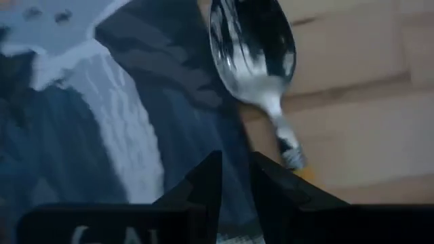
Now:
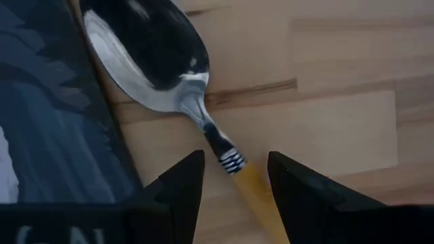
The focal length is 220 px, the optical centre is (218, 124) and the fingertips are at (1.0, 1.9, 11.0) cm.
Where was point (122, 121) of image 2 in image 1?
[245, 119]
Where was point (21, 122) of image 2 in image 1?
[167, 121]
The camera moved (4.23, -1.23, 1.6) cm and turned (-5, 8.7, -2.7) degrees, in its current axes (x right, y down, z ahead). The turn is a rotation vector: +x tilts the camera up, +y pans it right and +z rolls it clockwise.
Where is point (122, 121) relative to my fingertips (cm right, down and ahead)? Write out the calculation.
In image 1: (245, 119)
Lens distortion: small
Corrected for the turn = (245, 119) rotated by (5, -8.7, 2.7) degrees = (212, 100)
Shift in x = 212 - 122 = 90 px
Pixels from centre = 212 - 218 = -6 px
Depth = (focal length * move right - pixels from centre * move ahead) / shift = (220 * 4.23 - (-6) * 1.6) / 90 = (930.6 - (-9.6)) / 90 = 940.2 / 90 = 10.4 cm
Right of the camera = (x - centre x) * depth / focal length = (122 - 218) * 10.4 / 220 = -4.5 cm
Down from the camera = (y - centre y) * depth / focal length = (121 - 124) * 10.4 / 220 = -0.1 cm
Offset = (right, down, depth) - fingertips = (-4.5, -0.1, 10.4) - (1.0, 1.9, 11.0) = (-5.5, -2.0, -0.6) cm
Would closing now pinch that exact spot? no
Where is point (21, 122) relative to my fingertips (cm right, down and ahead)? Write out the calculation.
In image 1: (167, 121)
Lens distortion: small
Corrected for the turn = (167, 121) rotated by (5, -8.7, 2.7) degrees = (130, 98)
Shift in x = 130 - 21 = 109 px
Pixels from centre = 130 - 218 = -88 px
Depth = (focal length * move right - pixels from centre * move ahead) / shift = (220 * 4.23 - (-88) * 1.6) / 109 = (930.6 - (-140.8)) / 109 = 1071.4 / 109 = 9.8 cm
Right of the camera = (x - centre x) * depth / focal length = (21 - 218) * 9.8 / 220 = -8.8 cm
Down from the camera = (y - centre y) * depth / focal length = (122 - 124) * 9.8 / 220 = -0.1 cm
Offset = (right, down, depth) - fingertips = (-8.8, -0.1, 9.8) - (1.0, 1.9, 11.0) = (-9.8, -2.0, -1.2) cm
Would closing now pinch that exact spot? no
